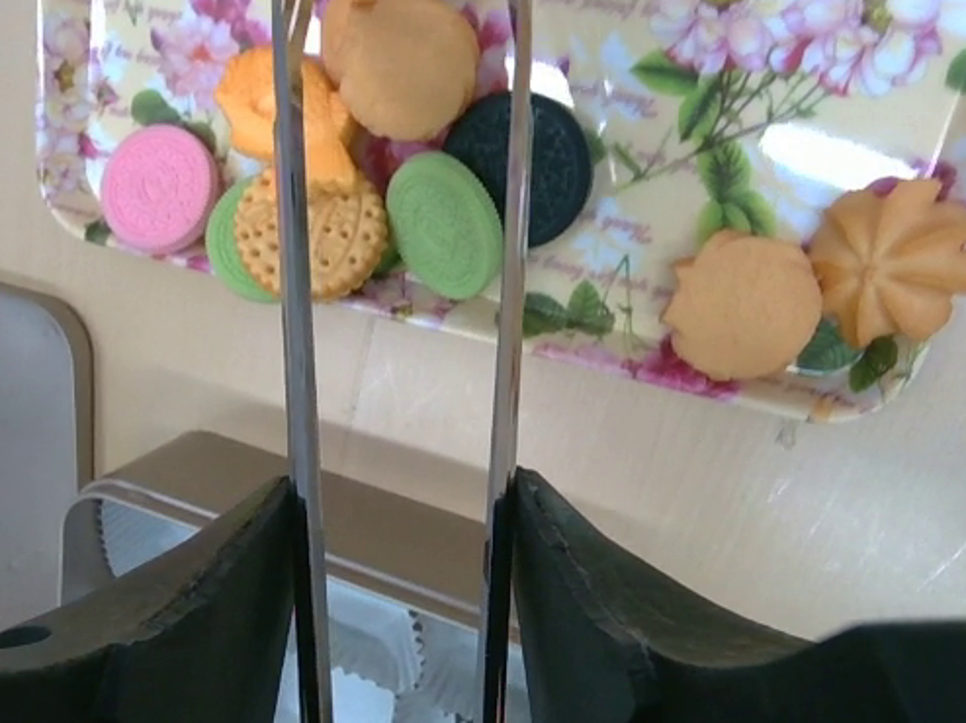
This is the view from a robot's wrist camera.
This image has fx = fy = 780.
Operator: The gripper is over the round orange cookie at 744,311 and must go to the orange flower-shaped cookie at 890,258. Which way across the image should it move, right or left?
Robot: right
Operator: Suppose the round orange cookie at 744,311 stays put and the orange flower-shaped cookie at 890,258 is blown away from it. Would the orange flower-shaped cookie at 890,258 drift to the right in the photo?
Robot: yes
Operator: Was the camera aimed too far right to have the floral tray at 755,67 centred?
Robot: no
